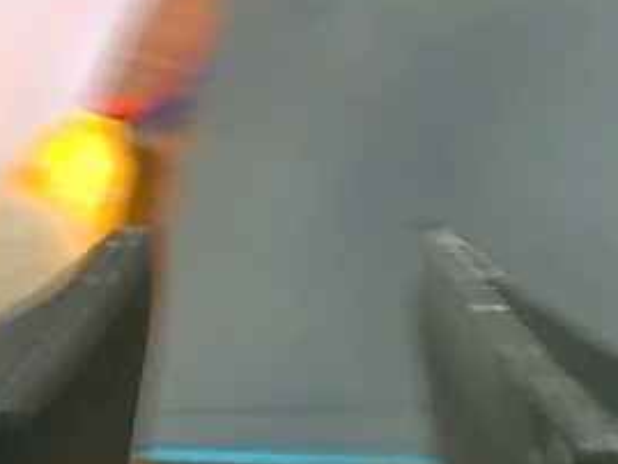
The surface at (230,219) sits 44 centimetres from the camera.
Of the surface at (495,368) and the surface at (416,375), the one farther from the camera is the surface at (416,375).
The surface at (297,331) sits 38 centimetres from the camera.
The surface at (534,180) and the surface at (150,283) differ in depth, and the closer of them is the surface at (150,283).
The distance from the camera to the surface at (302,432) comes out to 36 centimetres.
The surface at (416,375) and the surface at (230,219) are 15 centimetres apart.
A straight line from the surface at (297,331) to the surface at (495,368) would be 29 centimetres long.
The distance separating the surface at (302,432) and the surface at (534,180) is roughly 13 centimetres.
